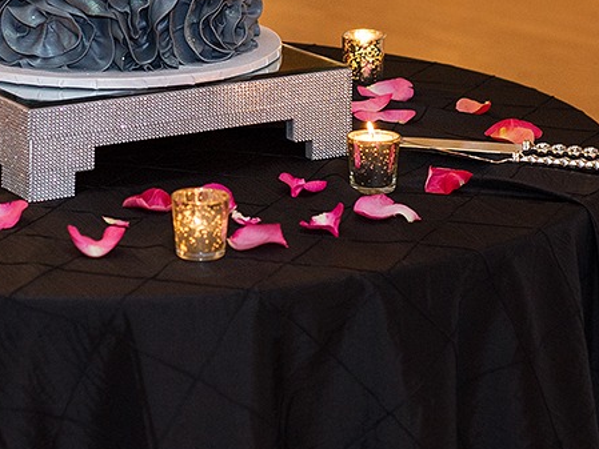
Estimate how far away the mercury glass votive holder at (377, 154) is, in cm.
198.9
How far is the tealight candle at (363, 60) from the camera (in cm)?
246.1
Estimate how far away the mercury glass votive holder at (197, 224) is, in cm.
179.2
